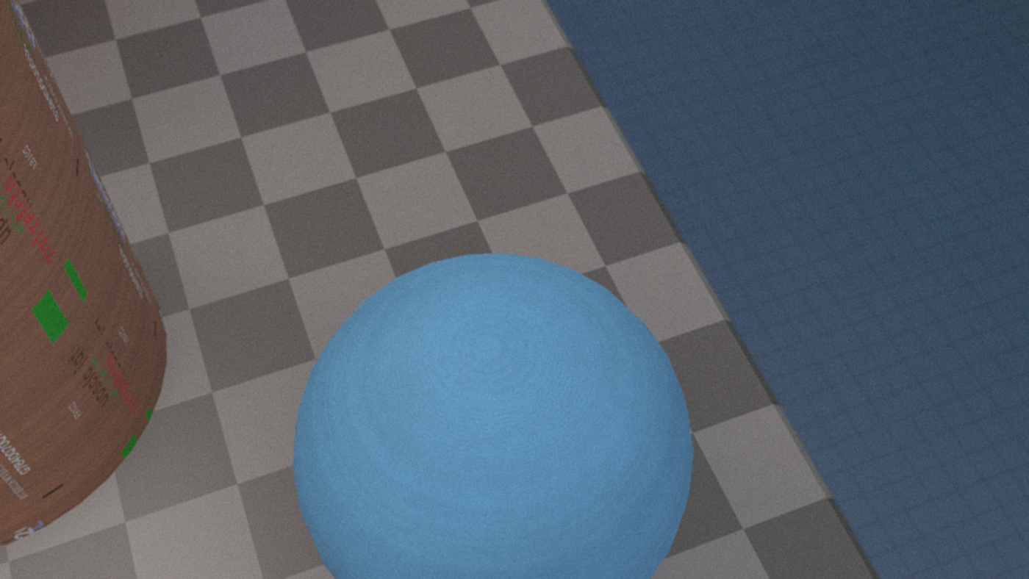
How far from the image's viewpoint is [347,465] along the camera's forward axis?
0.176 metres

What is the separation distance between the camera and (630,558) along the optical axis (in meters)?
0.179

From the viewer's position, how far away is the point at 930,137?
1144 millimetres

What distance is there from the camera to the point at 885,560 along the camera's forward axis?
904 millimetres

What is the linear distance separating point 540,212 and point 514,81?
0.042 metres

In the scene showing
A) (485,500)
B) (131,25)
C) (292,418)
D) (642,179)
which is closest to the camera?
(485,500)

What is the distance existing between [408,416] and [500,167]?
0.119 meters

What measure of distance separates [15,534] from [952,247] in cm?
98.2

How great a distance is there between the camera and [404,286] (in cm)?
18.9

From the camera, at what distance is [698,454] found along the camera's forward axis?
0.779 ft

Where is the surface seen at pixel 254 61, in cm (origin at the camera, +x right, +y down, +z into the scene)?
(-6.6, -5.8, 30.0)

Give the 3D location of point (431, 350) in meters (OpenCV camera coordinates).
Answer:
(-0.012, 0.009, 0.175)

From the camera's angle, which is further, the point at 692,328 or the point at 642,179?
the point at 642,179

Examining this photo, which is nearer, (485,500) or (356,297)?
(485,500)

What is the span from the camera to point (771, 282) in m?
1.049

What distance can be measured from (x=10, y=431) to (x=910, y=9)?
1.200 metres

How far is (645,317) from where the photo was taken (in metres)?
0.256
